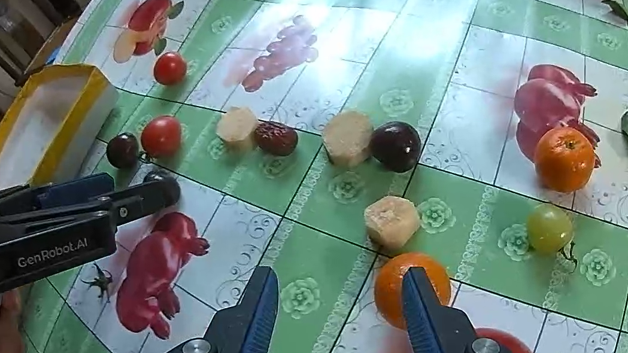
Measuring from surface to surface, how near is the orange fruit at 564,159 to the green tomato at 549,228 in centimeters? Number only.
1.4

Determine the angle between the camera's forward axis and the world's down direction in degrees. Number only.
33

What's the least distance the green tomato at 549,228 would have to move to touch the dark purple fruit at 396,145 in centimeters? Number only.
6.8

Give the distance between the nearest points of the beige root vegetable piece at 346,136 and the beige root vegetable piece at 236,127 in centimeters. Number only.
5.1

